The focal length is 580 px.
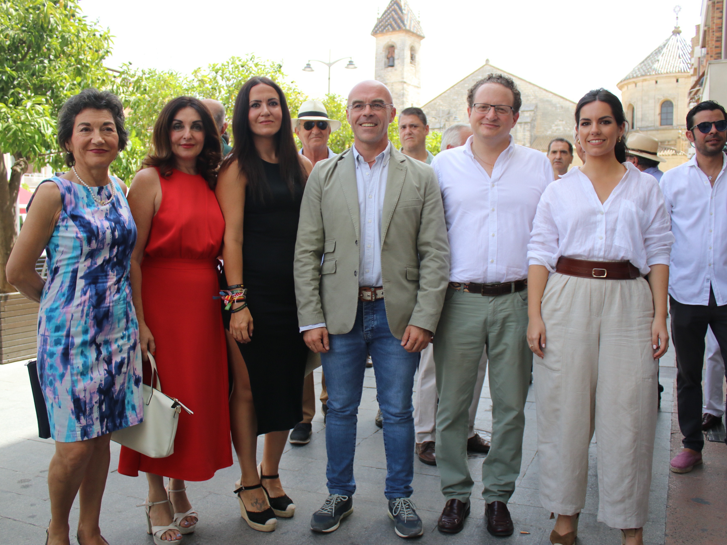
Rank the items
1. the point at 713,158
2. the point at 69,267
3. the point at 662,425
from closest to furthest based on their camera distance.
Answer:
the point at 69,267, the point at 713,158, the point at 662,425

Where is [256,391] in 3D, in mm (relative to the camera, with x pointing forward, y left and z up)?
(3071, 567, -625)

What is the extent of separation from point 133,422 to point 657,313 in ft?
8.14

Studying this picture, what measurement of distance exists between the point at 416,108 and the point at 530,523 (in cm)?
364

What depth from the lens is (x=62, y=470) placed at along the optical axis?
8.13 ft

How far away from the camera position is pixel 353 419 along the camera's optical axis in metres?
3.09

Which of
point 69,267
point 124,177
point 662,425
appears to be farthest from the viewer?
point 124,177

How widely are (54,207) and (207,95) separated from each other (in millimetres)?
17901

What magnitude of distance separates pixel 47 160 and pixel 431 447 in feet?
19.0

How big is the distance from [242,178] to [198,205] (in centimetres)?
28

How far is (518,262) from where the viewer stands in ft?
9.75

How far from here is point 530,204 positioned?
3.02 meters

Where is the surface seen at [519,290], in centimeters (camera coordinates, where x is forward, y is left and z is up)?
(302, -80, -9)

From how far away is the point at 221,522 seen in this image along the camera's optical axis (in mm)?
3059

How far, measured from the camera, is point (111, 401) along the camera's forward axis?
2564 millimetres

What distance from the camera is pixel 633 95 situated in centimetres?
5405

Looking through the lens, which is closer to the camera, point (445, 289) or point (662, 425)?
point (445, 289)

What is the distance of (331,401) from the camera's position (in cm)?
307

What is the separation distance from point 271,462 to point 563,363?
1.65 meters

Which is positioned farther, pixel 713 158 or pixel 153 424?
pixel 713 158

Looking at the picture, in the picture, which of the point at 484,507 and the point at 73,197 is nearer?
the point at 73,197

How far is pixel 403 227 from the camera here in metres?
2.93

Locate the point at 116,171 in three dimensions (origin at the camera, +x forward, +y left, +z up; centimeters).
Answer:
(726, 309, 127)
